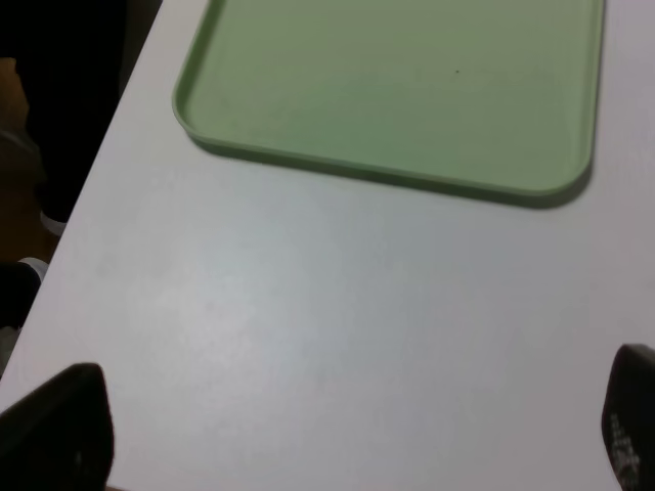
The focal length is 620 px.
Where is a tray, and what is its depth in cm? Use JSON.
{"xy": [440, 94], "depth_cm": 40.0}
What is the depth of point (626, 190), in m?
0.368
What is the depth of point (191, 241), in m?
0.371
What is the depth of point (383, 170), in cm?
37.4
